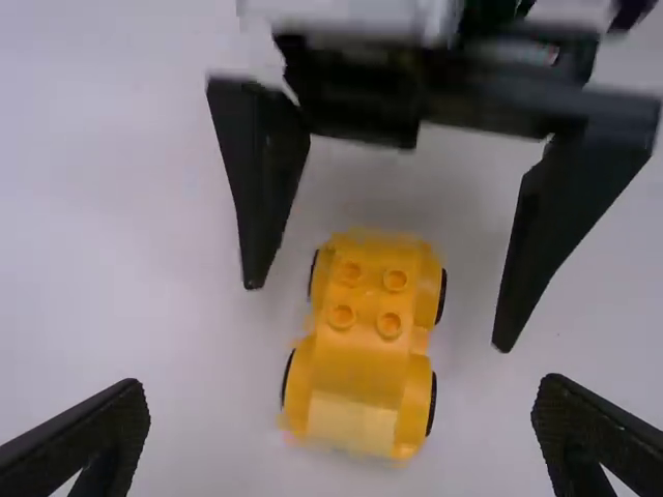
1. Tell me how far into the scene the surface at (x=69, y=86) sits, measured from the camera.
It's roughly 28.4 centimetres from the lens.
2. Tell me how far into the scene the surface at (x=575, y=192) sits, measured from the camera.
It's roughly 11.8 centimetres from the lens.
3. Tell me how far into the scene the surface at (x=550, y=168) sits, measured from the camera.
It's roughly 13.8 centimetres from the lens.
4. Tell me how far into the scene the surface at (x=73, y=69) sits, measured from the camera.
It's roughly 29.2 centimetres from the lens.
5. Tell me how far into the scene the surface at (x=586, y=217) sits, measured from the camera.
It's roughly 12.0 centimetres from the lens.
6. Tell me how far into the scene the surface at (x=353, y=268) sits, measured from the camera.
It's roughly 15.0 centimetres from the lens.
